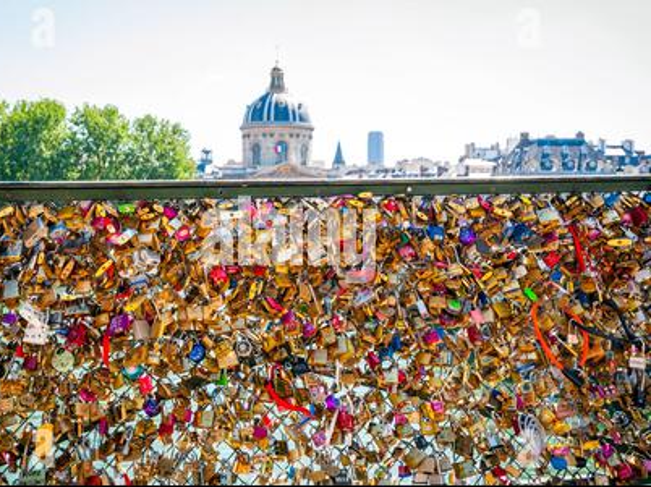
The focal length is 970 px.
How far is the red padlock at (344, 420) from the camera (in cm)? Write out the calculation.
Edge pixels: (343, 409), (343, 430)
Actual size ~ 7.9 cm
Size in pixels = 430 - 409 = 21 px
Distance = focal length * actual size / size in pixels = 970 * 7.9 / 21 = 364.9 cm
